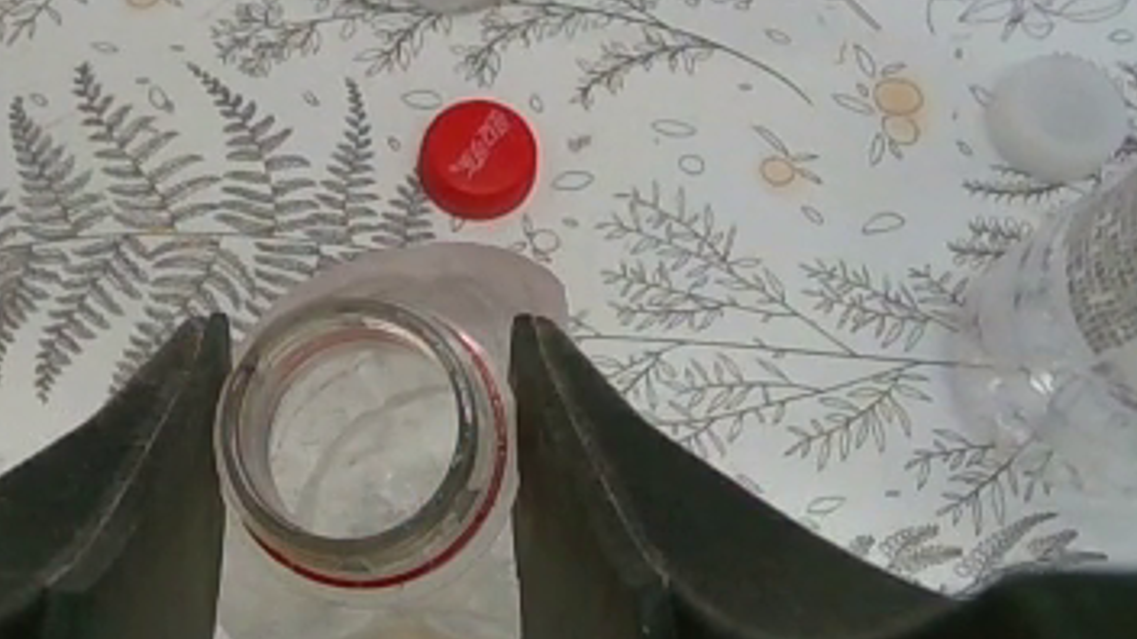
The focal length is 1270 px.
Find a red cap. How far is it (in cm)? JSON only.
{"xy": [476, 150], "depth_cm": 31.7}
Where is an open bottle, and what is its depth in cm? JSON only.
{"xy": [363, 514], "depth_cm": 12.8}
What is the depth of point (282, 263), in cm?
31.6
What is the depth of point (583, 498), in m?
0.092
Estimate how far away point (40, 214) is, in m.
0.320
